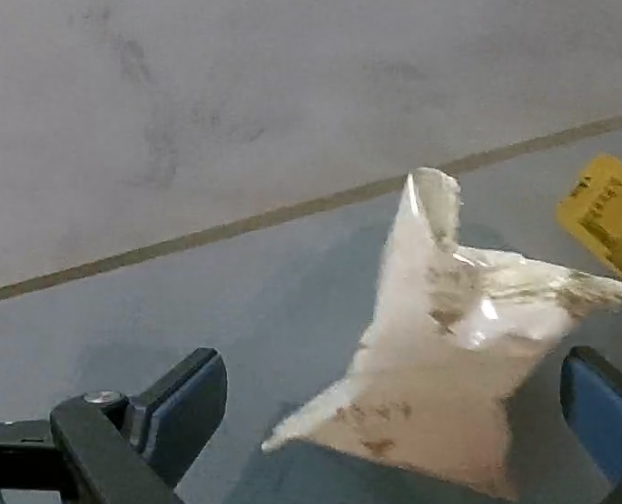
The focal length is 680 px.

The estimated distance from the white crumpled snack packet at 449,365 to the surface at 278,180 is 74 mm.
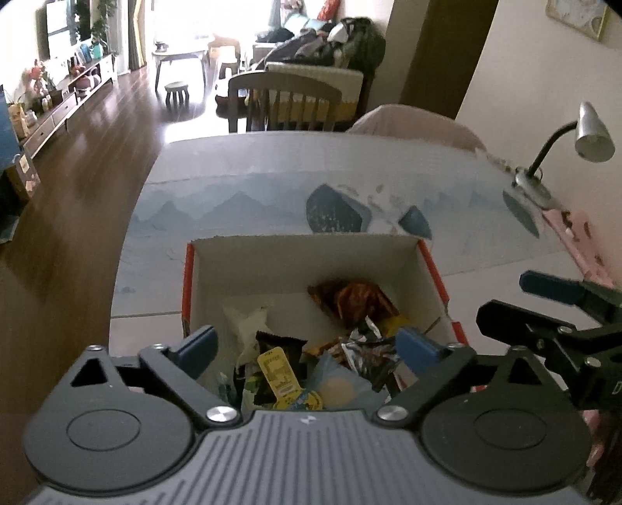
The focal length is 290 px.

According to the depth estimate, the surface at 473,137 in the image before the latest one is 175 mm from the camera.
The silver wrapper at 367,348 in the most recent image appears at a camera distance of 258 mm.
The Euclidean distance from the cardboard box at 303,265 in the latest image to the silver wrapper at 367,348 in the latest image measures 125 mm.
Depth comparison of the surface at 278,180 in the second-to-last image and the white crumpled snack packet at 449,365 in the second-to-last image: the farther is the surface at 278,180 in the second-to-last image.
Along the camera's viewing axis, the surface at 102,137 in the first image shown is 185 mm out.
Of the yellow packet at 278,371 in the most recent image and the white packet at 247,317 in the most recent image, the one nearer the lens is the yellow packet.
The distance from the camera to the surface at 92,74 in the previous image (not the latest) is 186 mm.
